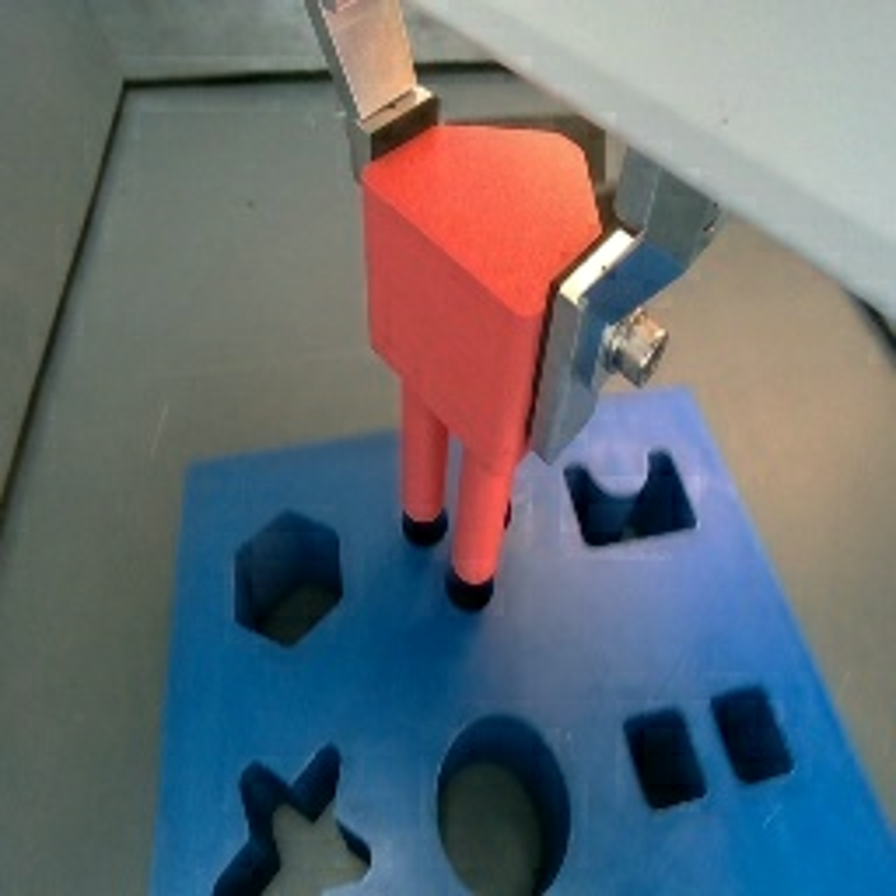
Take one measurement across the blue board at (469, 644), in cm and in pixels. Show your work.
Actual size ≈ 23.1 cm
Endpoints: (173, 644), (803, 644)
Size in the image = 803 - 173 = 630 px
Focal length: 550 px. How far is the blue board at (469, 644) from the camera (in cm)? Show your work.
Depth = focal length * actual size / size in the image = 550 * 23.1 / 630 = 20.2 cm
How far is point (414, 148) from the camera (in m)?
0.136
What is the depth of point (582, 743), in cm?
18.4
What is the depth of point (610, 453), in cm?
24.0
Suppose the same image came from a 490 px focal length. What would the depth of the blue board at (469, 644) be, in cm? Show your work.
Depth = focal length * actual size / size in the image = 490 * 23.1 / 630 = 18.0 cm
